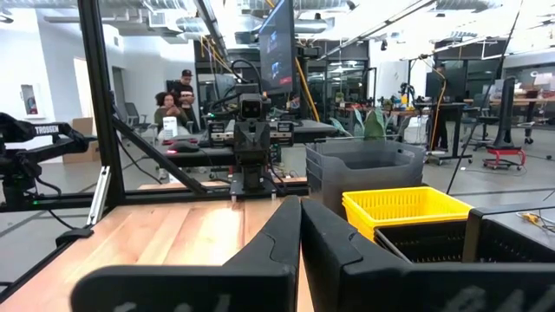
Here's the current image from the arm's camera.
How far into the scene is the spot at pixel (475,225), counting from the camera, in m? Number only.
0.236
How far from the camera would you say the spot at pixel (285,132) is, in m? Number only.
0.632
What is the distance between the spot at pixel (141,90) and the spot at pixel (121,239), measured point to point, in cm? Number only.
492.7
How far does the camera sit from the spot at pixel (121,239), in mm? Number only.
549
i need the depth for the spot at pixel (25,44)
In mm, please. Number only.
4129
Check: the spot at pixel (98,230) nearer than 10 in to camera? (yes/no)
no
